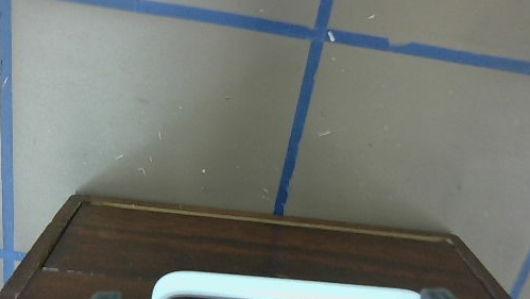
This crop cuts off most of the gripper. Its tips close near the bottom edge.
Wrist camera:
Q: lateral offset of the white bar handle located at <182, 283> from the end effector's fingertips.
a) left by 4.5cm
b) right by 4.5cm
A: a) left by 4.5cm
Q: Measured only along the gripper's pointing direction, how far away from the fingertips is the white bar handle located at <182, 283>?
a) 18.1cm
b) 38.3cm
c) 12.4cm
d) 26.3cm
A: c) 12.4cm
